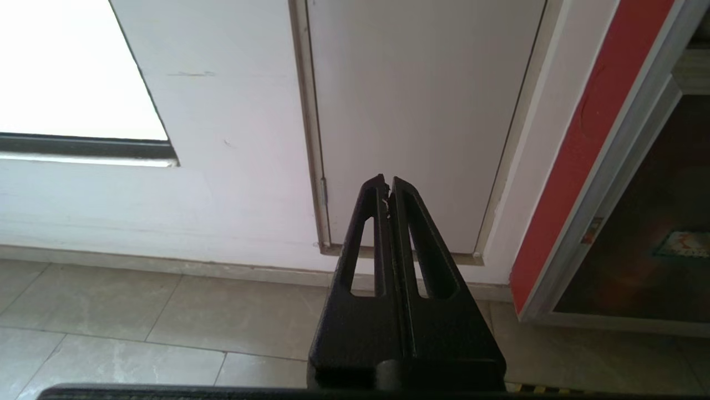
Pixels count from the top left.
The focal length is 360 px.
[request] Point (x=114, y=112) or the floor tiles near (x=166, y=317): which one is nearer the camera? Tell me briefly.
[reply] Point (x=114, y=112) sits closer.
[request] Point (x=446, y=91) or point (x=65, y=90): which one is nearer the camera? Tell me briefly.
[reply] Point (x=446, y=91) sits closer.
[request] how far away is point (x=114, y=112) from the floor tiles near (x=166, y=317)
(in cm) No need to be exact. Tell me briefly.
[reply] Straight line: 72 centimeters.
[request] From where this photo was taken, how far away is point (x=259, y=262), in cm? No need to be exact. Tell me briefly.
[reply] 135 centimeters or so.
